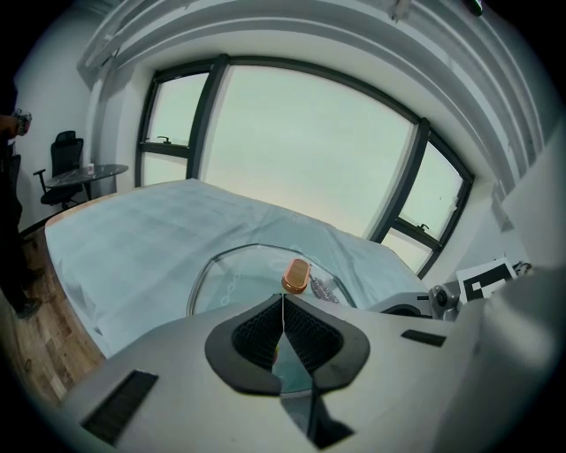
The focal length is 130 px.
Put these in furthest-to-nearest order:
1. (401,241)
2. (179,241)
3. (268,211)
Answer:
1. (401,241)
2. (268,211)
3. (179,241)

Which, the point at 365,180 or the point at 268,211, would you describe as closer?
the point at 268,211

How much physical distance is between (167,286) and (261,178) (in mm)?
991

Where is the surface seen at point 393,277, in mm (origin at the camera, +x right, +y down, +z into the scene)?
(410, 188, 396)

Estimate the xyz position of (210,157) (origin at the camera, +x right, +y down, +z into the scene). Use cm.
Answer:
(-62.6, -60.5, 101.5)

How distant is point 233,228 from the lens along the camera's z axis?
385mm

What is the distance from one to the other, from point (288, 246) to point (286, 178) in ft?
2.449

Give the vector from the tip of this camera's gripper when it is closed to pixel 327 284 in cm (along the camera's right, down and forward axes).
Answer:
(9.9, 8.3, 18.3)

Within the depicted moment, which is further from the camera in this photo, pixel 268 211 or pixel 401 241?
pixel 401 241

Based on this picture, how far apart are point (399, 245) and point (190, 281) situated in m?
1.528

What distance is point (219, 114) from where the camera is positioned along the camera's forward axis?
0.861 meters

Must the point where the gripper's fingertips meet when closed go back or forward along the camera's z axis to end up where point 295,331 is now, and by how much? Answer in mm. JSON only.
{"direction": "back", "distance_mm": 27}

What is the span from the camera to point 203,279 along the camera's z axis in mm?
206

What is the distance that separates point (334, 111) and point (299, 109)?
25.9 cm

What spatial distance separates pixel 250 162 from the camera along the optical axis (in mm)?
990

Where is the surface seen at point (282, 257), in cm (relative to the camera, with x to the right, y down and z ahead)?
(0.0, 7.8, 33.9)

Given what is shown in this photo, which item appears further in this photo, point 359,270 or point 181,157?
point 181,157

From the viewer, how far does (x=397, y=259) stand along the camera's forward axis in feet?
1.891

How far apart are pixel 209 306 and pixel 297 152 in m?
1.031

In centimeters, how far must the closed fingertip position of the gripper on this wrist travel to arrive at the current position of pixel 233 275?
16.7

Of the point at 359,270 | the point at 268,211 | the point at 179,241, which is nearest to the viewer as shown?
the point at 179,241

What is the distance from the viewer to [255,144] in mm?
933

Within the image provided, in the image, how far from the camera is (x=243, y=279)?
0.239m

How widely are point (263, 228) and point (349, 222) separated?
87.8cm

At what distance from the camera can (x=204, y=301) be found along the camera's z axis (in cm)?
17.2

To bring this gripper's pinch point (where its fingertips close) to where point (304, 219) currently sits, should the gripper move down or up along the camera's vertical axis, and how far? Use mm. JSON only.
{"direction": "up", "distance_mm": 89}

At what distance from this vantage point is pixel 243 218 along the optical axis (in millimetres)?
470
